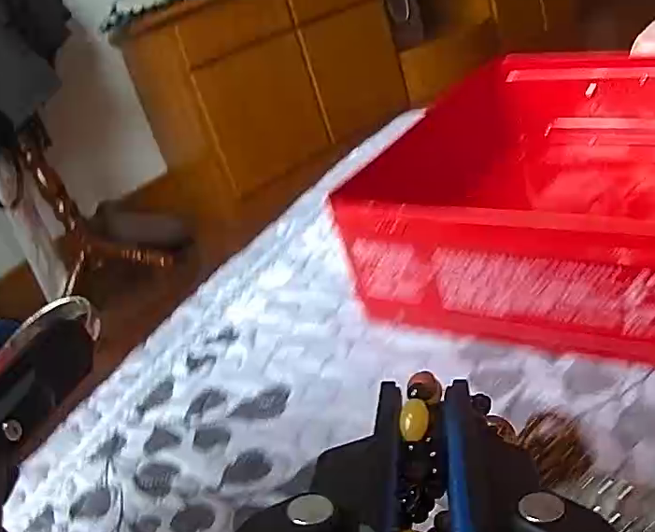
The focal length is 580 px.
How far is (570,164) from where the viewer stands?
36.9 cm

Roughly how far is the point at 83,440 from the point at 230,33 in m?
1.482

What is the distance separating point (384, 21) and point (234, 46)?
0.583 metres

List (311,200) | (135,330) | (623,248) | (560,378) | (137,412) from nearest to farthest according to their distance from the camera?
(623,248), (560,378), (137,412), (311,200), (135,330)

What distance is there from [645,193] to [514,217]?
157mm

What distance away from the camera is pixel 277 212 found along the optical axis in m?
1.691

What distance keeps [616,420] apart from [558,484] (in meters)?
0.039

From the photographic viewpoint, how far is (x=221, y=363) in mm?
305

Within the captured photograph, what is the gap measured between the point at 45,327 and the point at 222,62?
154.3cm

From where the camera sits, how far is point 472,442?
0.314 feet

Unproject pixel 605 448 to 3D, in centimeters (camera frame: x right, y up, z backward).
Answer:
(9.8, -6.7, -18.2)

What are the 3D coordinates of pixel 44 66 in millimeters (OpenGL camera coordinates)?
(-751, 498, -1298)

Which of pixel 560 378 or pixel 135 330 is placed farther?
pixel 135 330

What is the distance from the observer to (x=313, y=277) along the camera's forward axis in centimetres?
34.7

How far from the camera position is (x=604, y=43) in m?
2.287

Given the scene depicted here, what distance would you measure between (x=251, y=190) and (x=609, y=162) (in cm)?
144.3

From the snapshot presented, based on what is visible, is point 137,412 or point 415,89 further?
point 415,89

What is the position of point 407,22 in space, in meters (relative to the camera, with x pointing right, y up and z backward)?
(0.275, 0.896, -1.970)

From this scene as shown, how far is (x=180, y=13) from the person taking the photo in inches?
56.70

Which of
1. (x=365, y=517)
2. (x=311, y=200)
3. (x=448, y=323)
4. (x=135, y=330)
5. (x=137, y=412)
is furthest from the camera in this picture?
(x=135, y=330)

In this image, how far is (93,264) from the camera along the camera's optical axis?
1.573m

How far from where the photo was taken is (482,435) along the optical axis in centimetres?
9.8

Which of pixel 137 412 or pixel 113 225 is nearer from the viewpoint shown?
pixel 137 412
